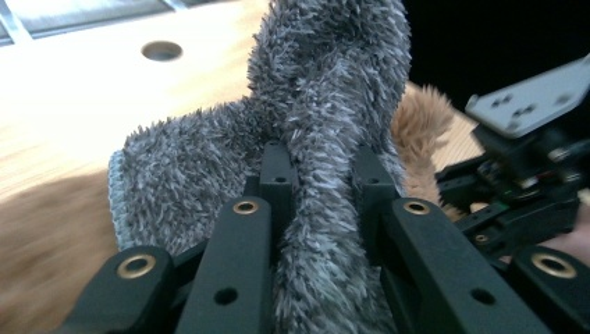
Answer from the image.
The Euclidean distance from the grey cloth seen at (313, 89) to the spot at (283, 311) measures 68 millimeters.
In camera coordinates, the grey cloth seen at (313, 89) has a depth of 102 millimeters.
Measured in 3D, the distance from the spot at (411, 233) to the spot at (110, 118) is 315 millimeters.
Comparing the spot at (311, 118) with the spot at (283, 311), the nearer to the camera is the spot at (283, 311).
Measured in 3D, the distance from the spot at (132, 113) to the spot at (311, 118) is 272 millimeters.
